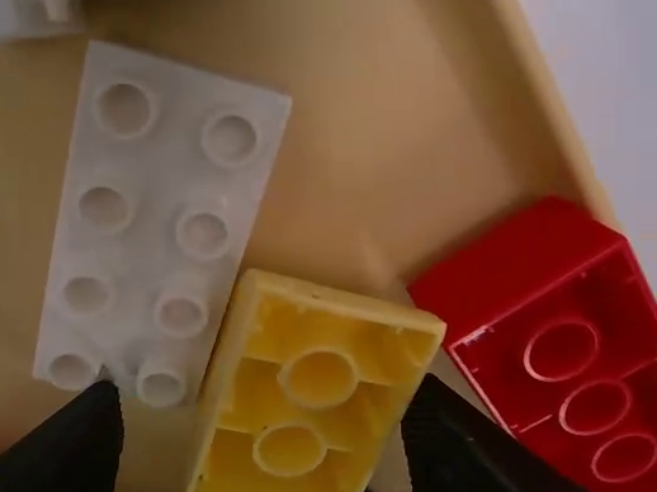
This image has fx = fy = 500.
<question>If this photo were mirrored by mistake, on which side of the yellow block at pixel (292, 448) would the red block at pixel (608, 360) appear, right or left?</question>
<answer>left</answer>
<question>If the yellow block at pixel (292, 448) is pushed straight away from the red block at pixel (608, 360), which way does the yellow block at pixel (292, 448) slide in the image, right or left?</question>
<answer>left</answer>
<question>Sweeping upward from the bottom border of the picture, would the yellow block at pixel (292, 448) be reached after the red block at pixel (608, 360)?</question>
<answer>no</answer>
